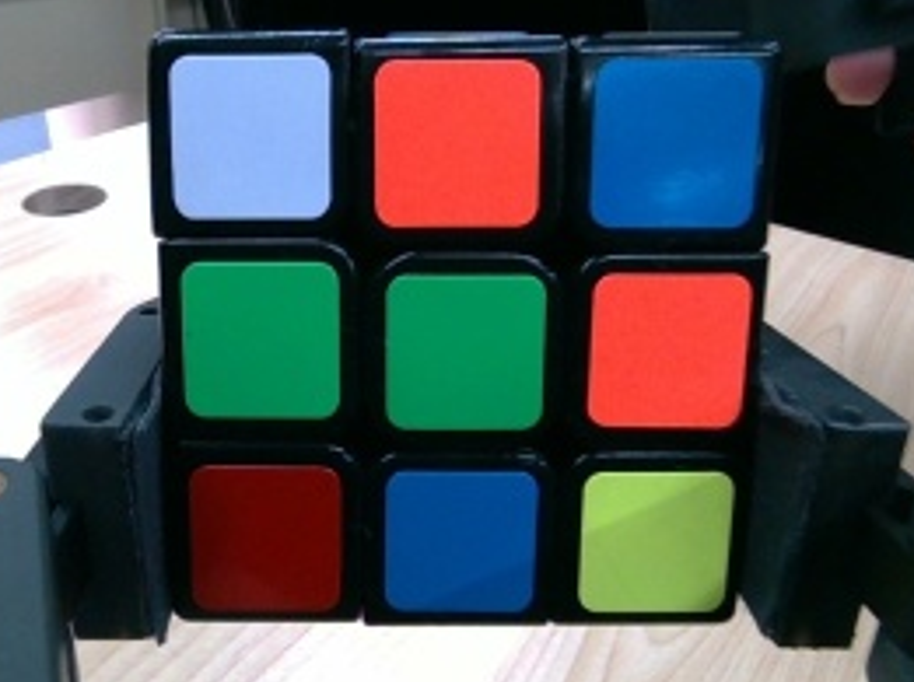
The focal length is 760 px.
### Please work out how wide the clamped puzzle cube is.
59 mm or so.

### Tell me the distance between the camera and the clamped puzzle cube.
Close to 74 mm.

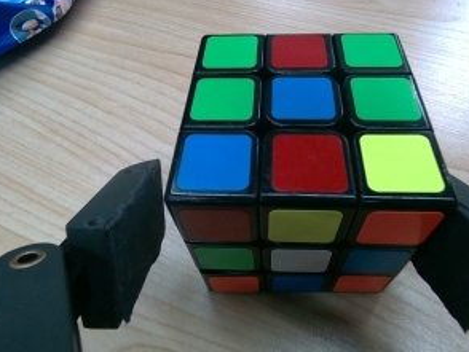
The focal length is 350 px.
### Please work out how wide the scrambled multicoloured puzzle cube is.
51 mm or so.

### Tell me the distance between the camera and the scrambled multicoloured puzzle cube.
Close to 62 mm.

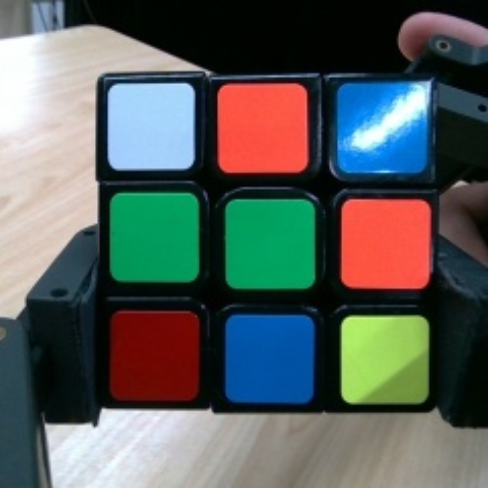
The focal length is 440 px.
### Tell me the distance between the camera and the clamped puzzle cube.
Close to 75 mm.

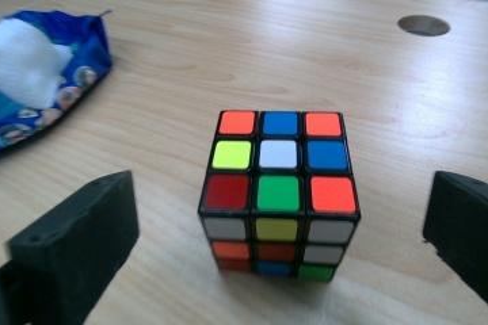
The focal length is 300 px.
### Tell me the distance between the camera and the white paper towel.
Close to 195 mm.

